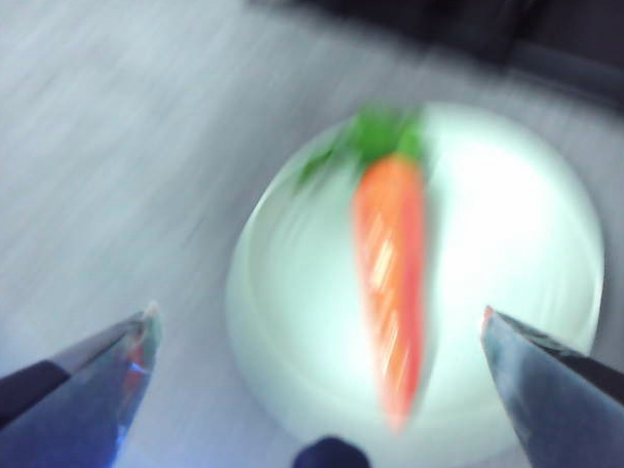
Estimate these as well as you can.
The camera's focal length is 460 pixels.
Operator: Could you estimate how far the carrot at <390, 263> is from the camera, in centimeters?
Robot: 24.3 centimeters.
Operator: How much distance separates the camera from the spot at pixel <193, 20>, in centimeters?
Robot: 42.3 centimeters.
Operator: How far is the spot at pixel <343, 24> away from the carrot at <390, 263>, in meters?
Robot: 0.215 meters.
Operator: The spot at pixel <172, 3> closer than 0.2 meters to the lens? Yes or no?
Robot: No.
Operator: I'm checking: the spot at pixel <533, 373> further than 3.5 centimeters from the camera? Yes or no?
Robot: Yes.
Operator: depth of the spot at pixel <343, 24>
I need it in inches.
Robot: 14.2 inches.
